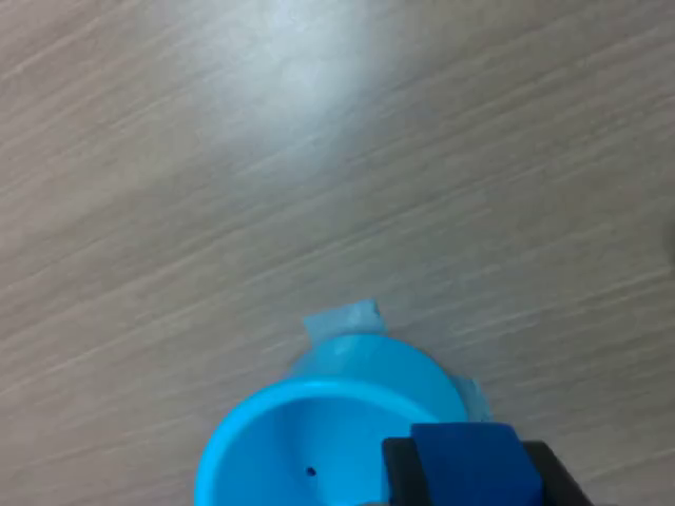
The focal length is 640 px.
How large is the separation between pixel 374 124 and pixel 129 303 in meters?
0.138

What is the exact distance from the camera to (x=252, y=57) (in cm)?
26.2

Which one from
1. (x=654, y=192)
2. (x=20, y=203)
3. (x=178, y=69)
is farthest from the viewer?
(x=20, y=203)

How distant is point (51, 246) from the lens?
11.73 inches

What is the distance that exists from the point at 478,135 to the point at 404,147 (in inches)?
1.13

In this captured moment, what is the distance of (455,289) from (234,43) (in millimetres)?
134

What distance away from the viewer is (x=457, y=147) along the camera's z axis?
0.253 meters

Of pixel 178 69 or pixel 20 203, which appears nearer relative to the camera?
pixel 178 69

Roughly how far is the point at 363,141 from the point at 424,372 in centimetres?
9.5

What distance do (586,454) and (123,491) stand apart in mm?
215

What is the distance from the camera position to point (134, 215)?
0.941 ft

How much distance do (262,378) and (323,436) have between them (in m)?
0.037

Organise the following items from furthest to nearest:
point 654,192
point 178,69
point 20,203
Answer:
point 20,203 > point 178,69 > point 654,192

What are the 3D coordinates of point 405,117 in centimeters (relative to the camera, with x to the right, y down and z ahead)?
(2.7, -5.4, 25.5)

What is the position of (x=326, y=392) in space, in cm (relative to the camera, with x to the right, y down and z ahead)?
(-0.3, 4.3, 20.3)

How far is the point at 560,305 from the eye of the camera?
25.8cm

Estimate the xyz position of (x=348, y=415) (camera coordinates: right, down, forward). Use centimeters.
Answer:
(0.5, 7.0, 27.9)

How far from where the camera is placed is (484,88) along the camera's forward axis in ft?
0.810

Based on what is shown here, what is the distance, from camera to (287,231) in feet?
0.899

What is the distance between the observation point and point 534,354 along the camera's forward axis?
0.865 feet

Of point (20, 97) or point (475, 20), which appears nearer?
point (475, 20)

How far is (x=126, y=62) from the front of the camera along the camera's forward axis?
0.896ft
